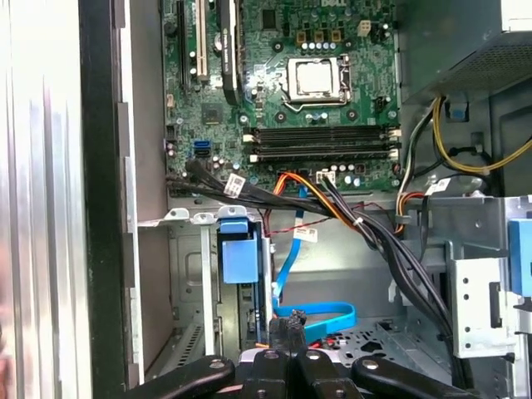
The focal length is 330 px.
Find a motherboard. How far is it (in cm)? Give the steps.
Pixel: (279, 86)
Edge pixels: (166, 96), (396, 96)
Size in pixels = 396 - 166 = 230 px
Actual size ≈ 24.1 cm
Depth = focal length × actual size / size in pixels = 330 × 24.1 / 230 = 34.6 cm
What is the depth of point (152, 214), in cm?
29.3
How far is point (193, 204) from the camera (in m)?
0.35
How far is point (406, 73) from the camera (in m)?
0.34
